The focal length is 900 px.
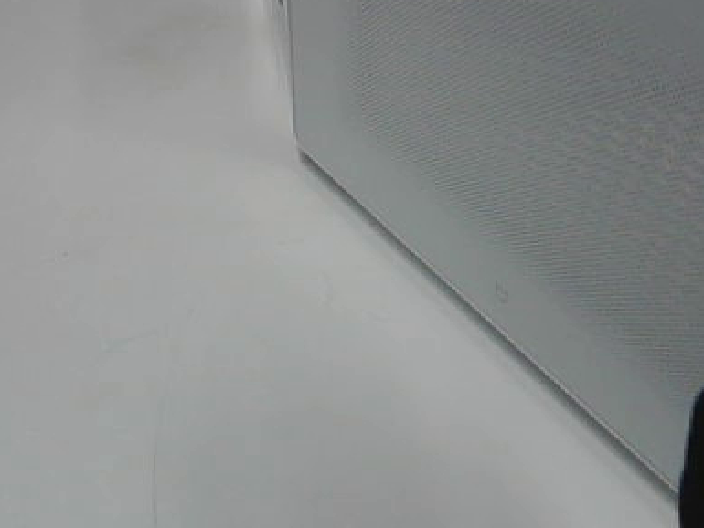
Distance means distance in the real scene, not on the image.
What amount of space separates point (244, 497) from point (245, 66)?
1.086 ft

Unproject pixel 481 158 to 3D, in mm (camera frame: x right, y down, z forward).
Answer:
(57, -46, 398)

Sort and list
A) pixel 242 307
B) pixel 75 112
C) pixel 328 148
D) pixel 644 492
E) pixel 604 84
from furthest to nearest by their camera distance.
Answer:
1. pixel 75 112
2. pixel 328 148
3. pixel 242 307
4. pixel 644 492
5. pixel 604 84

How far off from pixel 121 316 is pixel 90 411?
0.059 m

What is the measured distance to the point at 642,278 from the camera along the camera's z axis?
347 mm

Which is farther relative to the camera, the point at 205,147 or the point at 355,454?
the point at 205,147

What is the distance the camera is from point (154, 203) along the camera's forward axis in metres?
0.526

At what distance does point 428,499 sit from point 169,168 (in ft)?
0.875

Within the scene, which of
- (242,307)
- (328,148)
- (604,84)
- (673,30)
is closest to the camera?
(673,30)

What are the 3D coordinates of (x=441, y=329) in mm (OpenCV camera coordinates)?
(45, 33, 458)

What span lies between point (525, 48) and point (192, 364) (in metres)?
0.219

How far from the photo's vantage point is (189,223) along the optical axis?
1.685 feet

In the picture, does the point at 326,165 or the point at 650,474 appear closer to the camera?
the point at 650,474

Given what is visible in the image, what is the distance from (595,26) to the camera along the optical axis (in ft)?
1.021

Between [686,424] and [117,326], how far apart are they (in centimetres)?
27.4

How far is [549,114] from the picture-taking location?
35.0 cm

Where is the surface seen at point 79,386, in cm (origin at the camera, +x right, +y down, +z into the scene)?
(-13.3, 6.0, 43.5)

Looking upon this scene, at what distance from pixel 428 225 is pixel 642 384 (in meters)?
0.139

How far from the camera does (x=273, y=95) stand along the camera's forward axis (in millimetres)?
598

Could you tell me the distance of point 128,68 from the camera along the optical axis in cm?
62.1

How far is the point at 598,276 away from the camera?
368mm

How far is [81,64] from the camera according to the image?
24.56 inches
